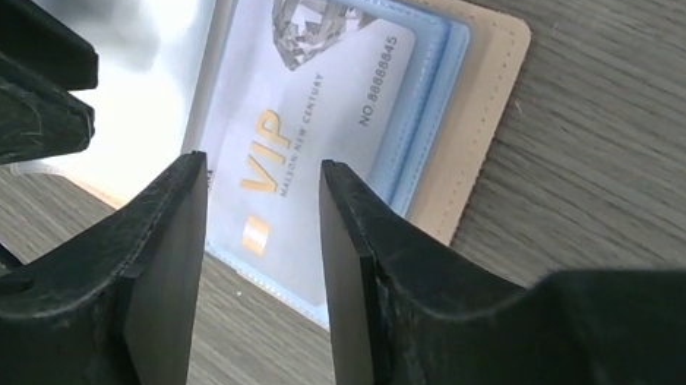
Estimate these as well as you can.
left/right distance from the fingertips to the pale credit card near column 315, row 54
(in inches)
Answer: 0.6 inches to the right
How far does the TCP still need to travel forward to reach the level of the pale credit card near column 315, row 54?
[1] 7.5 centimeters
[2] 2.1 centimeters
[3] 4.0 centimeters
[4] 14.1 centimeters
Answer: 3
